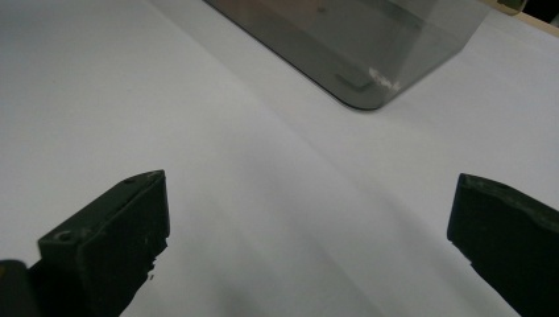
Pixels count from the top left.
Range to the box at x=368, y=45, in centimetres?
23.6 centimetres
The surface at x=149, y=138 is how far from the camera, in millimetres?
159 millimetres
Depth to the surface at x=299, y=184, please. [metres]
0.151 metres
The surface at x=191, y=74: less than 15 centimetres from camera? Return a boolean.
False
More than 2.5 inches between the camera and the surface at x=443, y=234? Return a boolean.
True
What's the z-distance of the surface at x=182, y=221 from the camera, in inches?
5.2 inches
